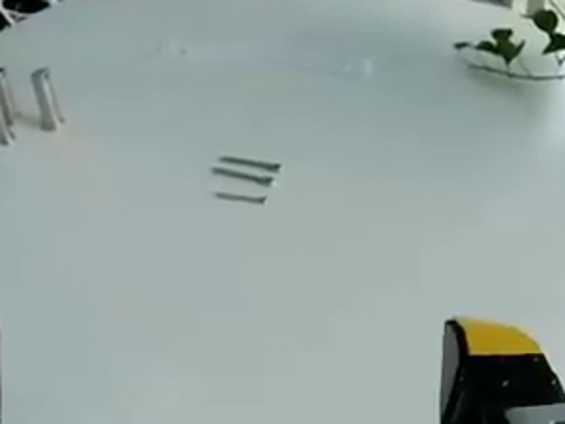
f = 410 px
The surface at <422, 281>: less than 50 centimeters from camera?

Yes

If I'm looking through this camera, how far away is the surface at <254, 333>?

22.9 centimeters

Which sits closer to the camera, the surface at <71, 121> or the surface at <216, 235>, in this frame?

The surface at <216, 235>

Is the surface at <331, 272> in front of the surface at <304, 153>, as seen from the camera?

Yes

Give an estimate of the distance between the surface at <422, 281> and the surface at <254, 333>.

11.7 centimeters

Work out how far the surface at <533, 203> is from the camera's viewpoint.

32.1 centimeters

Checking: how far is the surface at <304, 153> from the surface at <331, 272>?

13.2 centimeters

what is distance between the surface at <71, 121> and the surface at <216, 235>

23.4 centimeters

